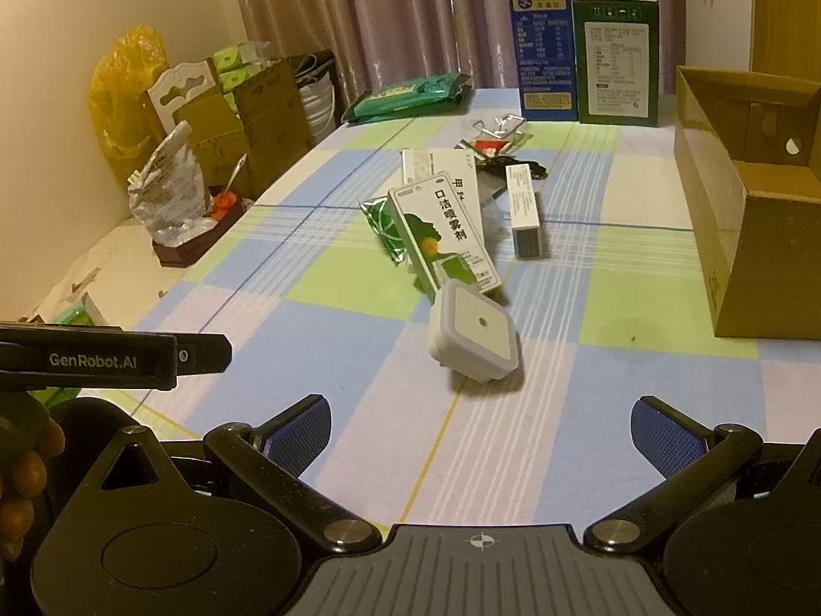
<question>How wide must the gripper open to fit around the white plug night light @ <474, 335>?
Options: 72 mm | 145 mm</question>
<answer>72 mm</answer>
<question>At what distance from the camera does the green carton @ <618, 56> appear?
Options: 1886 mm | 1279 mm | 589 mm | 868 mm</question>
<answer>589 mm</answer>
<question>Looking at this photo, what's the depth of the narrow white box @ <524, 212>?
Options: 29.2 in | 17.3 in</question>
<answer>17.3 in</answer>
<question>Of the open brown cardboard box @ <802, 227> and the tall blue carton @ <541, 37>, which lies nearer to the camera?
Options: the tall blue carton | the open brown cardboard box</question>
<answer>the open brown cardboard box</answer>
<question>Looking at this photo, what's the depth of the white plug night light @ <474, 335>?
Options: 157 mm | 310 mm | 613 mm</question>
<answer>310 mm</answer>
